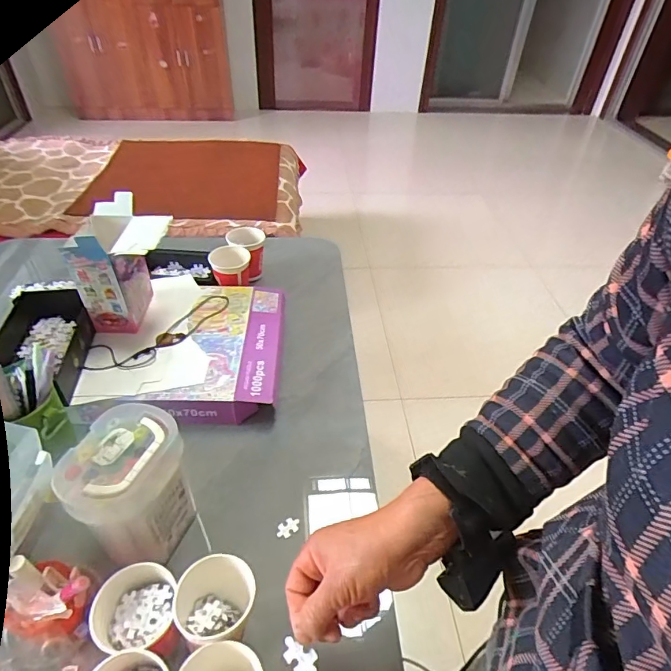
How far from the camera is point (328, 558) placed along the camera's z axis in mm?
347

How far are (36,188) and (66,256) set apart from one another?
1234 mm

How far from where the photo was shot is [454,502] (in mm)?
344

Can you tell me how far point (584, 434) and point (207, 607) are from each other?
37.9cm

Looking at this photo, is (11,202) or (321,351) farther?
(11,202)

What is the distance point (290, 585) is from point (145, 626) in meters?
0.154

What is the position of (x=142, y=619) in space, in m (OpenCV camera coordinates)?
(-0.175, 0.257, 0.418)

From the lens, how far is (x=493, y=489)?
34.9 cm

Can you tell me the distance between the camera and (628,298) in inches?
11.22

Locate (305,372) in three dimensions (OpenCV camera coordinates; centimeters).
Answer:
(-4.9, 6.0, 74.7)

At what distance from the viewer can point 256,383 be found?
0.649 metres

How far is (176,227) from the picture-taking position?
57.17 inches

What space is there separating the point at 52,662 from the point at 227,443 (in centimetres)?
28.0

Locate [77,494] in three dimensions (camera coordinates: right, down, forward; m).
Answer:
(-0.225, 0.139, 0.403)

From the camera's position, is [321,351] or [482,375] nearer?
[321,351]

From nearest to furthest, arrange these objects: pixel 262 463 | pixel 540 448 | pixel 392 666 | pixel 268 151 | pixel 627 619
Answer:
1. pixel 627 619
2. pixel 540 448
3. pixel 392 666
4. pixel 262 463
5. pixel 268 151

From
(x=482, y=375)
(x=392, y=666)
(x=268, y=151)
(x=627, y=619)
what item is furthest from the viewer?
(x=268, y=151)

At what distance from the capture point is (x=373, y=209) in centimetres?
265.6

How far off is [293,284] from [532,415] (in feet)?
2.052

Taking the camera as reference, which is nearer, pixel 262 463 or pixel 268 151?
pixel 262 463

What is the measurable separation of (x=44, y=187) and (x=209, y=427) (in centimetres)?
138.6

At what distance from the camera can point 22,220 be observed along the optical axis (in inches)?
55.15

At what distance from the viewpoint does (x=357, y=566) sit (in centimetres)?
33.1
